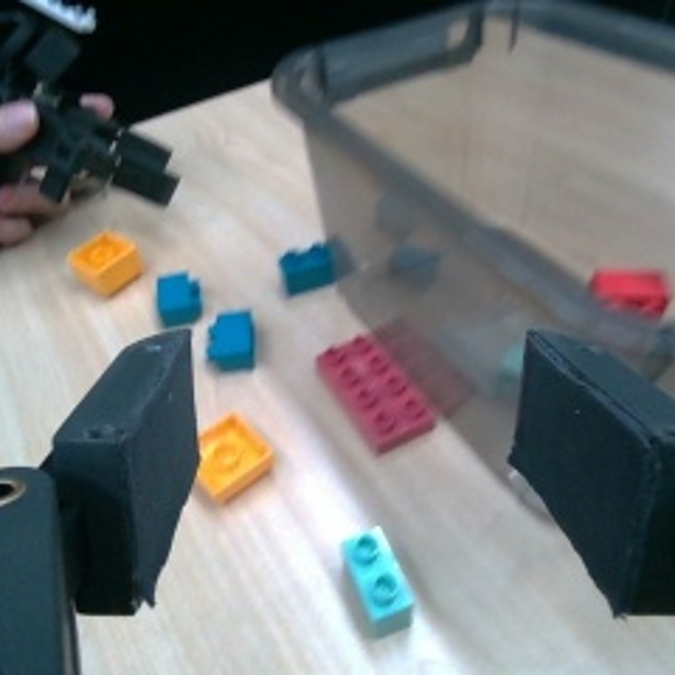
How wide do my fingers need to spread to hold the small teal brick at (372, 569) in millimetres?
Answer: 16mm
